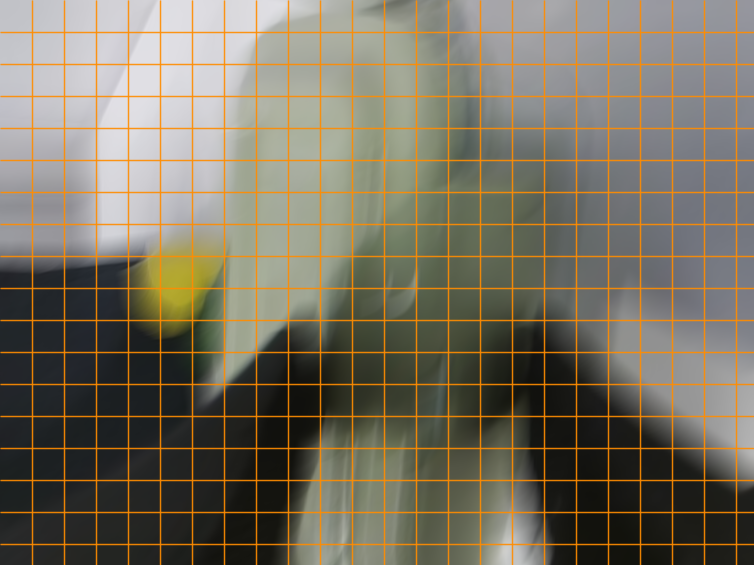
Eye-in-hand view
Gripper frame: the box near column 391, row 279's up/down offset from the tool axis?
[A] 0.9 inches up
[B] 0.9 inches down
[A]

